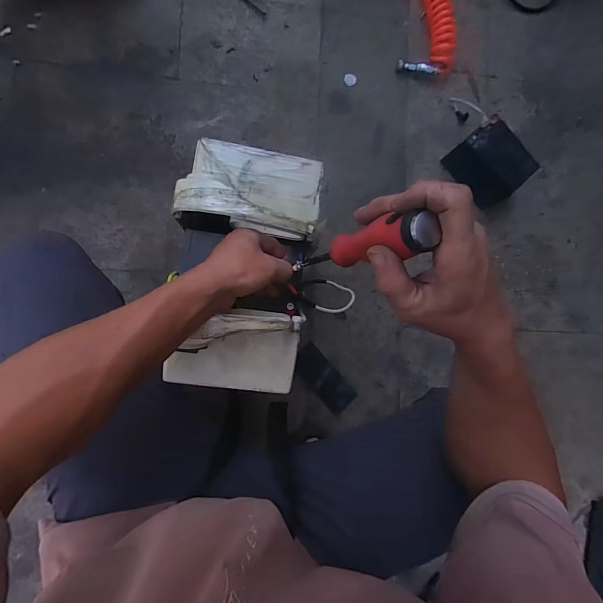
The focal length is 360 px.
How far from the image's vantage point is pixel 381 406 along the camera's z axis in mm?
764

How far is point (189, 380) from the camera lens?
434 mm

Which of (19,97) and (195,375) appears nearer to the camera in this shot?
(195,375)

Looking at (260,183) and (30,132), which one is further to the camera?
(30,132)

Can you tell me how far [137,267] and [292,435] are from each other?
44.8cm

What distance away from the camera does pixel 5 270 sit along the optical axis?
38.6 centimetres

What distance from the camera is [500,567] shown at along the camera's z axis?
266mm

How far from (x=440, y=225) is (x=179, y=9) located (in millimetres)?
841

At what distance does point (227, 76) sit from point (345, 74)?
254mm

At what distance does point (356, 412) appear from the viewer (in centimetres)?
75.3

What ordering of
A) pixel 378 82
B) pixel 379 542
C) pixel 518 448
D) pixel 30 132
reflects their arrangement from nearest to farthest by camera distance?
pixel 518 448 → pixel 379 542 → pixel 30 132 → pixel 378 82

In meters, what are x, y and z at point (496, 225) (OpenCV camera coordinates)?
(0.412, -0.161, 0.770)

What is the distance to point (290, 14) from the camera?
2.567 ft

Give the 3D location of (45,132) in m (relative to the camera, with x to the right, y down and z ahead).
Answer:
(-0.496, -0.328, 0.706)

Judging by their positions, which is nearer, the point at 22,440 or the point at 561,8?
the point at 22,440

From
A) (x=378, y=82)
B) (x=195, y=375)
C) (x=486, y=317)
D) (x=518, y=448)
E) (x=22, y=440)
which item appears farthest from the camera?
(x=378, y=82)

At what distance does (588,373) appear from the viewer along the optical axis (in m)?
0.846

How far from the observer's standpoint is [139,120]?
72.9 cm

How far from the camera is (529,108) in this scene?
33.99 inches

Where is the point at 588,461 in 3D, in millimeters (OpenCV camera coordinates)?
(667, 370, 844)

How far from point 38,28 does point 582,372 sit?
136.9cm

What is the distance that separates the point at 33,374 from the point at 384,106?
2.699 feet

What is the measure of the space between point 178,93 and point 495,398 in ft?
2.576
